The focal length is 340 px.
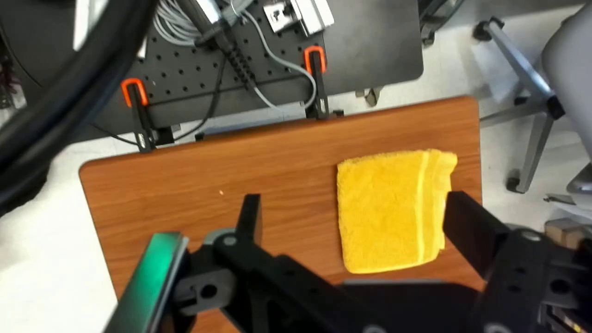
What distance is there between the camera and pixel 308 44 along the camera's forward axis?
0.523m

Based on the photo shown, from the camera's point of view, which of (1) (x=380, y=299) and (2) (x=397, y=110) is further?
(2) (x=397, y=110)

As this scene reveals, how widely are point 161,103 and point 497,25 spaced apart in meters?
1.204

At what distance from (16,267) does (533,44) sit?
214.5cm

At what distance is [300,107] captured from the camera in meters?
0.549

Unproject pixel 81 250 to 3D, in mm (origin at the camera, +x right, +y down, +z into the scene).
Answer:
(-840, 320, 1317)

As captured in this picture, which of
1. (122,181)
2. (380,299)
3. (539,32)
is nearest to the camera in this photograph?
(380,299)

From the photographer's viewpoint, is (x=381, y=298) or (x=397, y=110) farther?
(x=397, y=110)

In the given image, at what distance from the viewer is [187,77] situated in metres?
0.517

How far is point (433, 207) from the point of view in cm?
54.0

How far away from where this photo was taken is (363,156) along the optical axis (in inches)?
20.69

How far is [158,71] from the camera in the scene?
51.1 centimetres

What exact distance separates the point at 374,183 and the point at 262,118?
8.14 inches

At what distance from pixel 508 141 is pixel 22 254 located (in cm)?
193.1

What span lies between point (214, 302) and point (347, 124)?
43.2cm

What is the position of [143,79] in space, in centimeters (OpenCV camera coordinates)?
(-23.3, -13.4, 51.1)

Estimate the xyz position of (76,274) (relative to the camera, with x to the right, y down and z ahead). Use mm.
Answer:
(-871, 420, 1333)

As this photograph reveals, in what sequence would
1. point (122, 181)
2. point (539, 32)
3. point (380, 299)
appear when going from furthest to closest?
point (539, 32)
point (122, 181)
point (380, 299)

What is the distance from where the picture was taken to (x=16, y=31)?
478 mm

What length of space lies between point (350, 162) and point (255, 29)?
0.245m

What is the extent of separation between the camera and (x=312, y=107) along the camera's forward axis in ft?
1.770

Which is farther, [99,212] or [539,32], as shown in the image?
[539,32]

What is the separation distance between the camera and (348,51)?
531 millimetres
